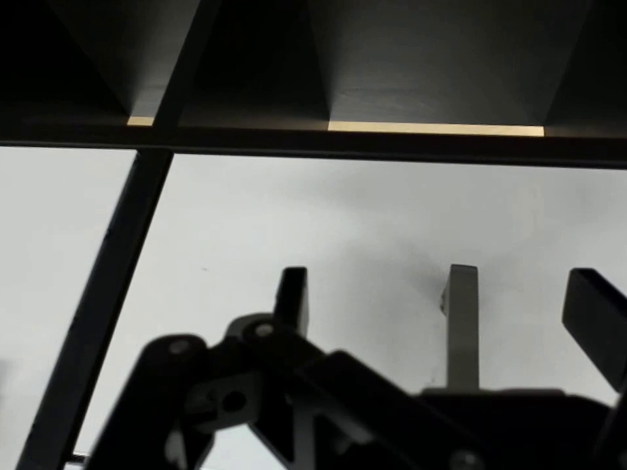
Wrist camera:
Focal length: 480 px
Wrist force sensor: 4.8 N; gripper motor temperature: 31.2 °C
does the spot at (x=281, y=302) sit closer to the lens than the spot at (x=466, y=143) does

Yes.

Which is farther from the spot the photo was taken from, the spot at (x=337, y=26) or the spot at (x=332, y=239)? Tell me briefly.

The spot at (x=337, y=26) is more distant.

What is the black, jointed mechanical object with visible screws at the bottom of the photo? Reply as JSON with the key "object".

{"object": "robot gripper"}

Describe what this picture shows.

A black robotic gripper reaches toward a white panel with a grey bar-shaped piece on it, framed by dark shelving with open compartments above.

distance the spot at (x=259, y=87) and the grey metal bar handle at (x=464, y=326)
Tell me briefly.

~33.4 cm

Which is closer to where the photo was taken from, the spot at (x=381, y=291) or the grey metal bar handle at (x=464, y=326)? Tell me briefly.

Going with the grey metal bar handle at (x=464, y=326).

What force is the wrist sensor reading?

4.8 N

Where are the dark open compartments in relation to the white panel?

The dark open compartments are above the white panel.

